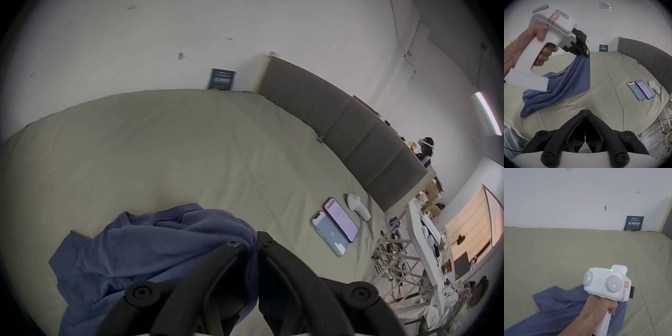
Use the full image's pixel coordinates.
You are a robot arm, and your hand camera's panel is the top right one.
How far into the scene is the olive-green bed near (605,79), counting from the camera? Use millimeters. 376 millimeters
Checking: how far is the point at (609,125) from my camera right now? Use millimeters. 184 millimeters
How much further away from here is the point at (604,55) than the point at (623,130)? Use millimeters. 579 millimeters
